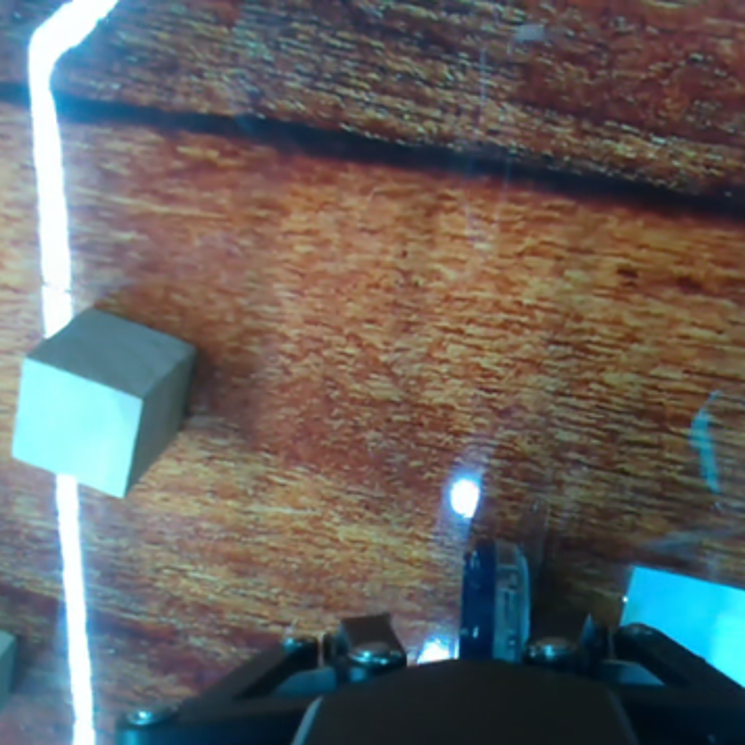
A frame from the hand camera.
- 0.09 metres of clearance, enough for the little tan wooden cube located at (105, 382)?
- yep
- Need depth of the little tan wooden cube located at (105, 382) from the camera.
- 0.222 metres
